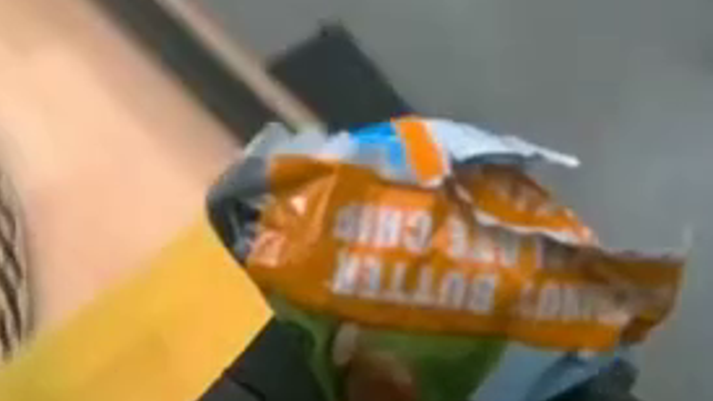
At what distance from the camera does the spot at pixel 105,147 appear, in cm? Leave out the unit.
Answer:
41.5
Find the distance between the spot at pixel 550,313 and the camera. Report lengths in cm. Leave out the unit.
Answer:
6.9
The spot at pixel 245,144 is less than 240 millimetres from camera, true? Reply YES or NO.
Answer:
NO
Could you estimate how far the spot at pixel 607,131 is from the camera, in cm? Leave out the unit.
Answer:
160.4
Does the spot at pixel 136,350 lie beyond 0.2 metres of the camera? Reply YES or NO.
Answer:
YES
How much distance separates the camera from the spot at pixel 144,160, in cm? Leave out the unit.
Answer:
41.6
